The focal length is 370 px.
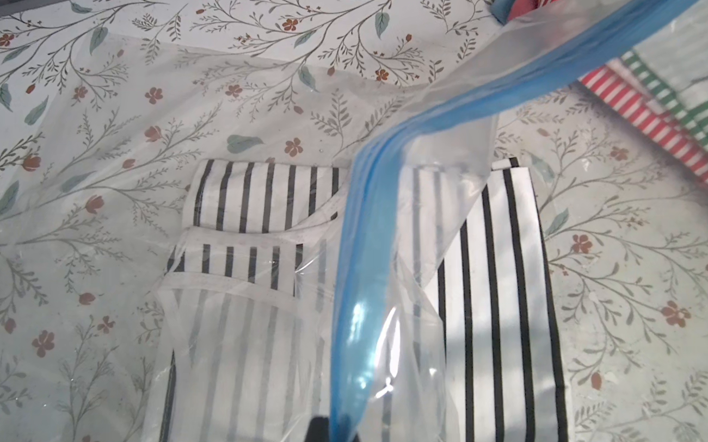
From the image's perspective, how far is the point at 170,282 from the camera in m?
0.27

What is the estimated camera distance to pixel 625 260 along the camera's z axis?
296 millimetres

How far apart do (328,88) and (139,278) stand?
22.1 centimetres

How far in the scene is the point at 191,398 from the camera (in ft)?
0.81

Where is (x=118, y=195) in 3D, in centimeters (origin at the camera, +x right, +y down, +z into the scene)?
(-19.8, -2.0, 29.5)

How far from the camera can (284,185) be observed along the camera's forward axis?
301 millimetres

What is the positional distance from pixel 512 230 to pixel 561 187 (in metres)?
0.11

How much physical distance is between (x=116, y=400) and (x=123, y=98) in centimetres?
24.6

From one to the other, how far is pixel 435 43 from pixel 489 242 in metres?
0.22

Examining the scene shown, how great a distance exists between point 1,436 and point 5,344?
58 mm

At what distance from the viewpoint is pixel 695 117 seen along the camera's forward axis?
28.3cm

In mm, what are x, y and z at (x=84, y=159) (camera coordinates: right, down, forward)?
(-236, -51, 305)

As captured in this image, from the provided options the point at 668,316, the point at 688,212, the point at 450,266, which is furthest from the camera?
the point at 688,212

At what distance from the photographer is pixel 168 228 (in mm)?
287

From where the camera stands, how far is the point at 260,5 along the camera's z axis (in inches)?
14.68

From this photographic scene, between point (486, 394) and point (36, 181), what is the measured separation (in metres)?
0.38

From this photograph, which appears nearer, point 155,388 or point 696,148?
point 155,388

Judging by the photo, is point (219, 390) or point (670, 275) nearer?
point (219, 390)

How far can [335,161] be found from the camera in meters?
0.32

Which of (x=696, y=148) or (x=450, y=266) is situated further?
(x=696, y=148)

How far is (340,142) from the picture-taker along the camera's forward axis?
32.2 centimetres

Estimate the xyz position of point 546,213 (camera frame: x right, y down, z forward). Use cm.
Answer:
(15.3, -0.5, 30.7)

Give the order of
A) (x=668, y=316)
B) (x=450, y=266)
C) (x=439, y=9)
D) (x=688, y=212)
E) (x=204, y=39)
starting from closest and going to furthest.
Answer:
(x=450, y=266) < (x=668, y=316) < (x=688, y=212) < (x=204, y=39) < (x=439, y=9)
